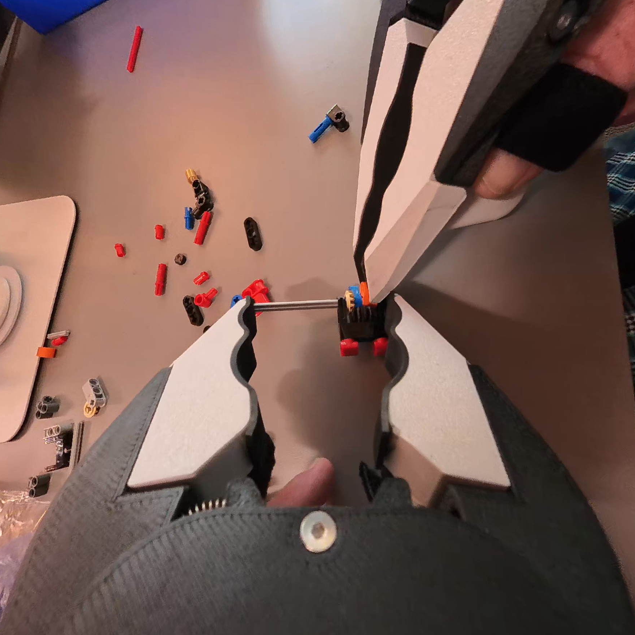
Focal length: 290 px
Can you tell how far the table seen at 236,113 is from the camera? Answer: I'd estimate 22.4cm.
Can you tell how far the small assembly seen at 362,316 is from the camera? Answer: I'd estimate 14.3cm.
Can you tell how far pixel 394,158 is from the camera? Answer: I'd estimate 12.2cm.
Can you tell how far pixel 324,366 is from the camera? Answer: I'd estimate 15.9cm.
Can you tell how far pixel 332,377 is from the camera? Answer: I'd estimate 15.6cm.
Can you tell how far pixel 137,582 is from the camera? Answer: I'd estimate 4.2cm.
